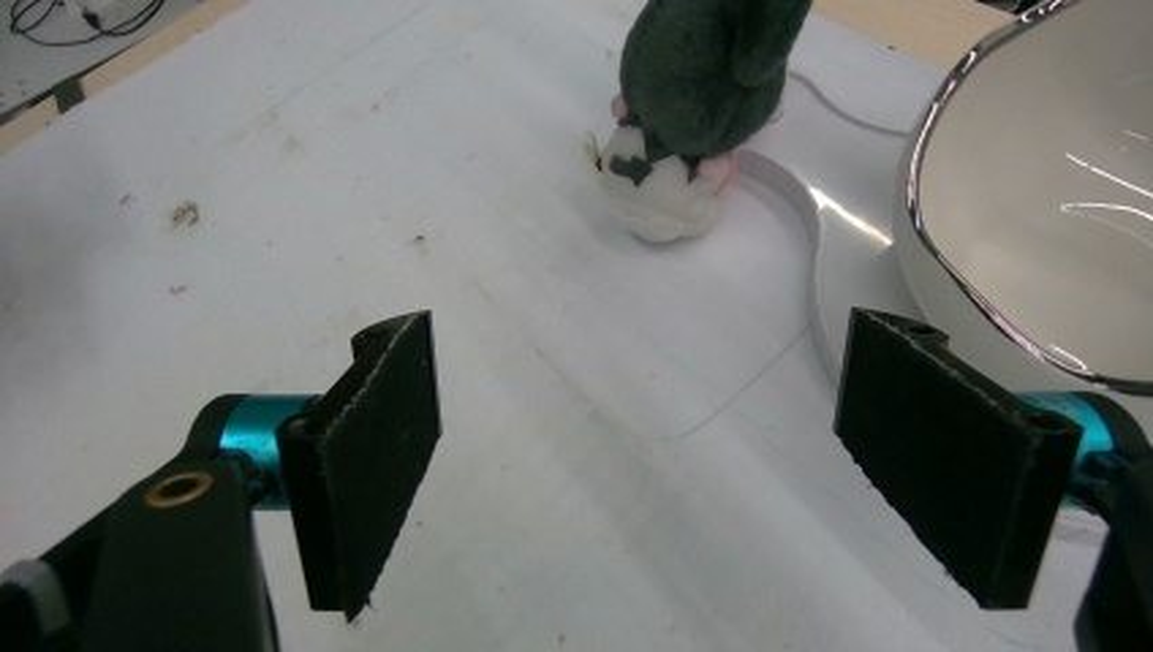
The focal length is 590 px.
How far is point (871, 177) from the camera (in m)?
0.251
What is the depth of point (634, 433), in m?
0.229
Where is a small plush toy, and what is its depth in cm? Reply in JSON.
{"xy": [705, 47], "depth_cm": 18.8}
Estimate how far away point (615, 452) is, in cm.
22.6
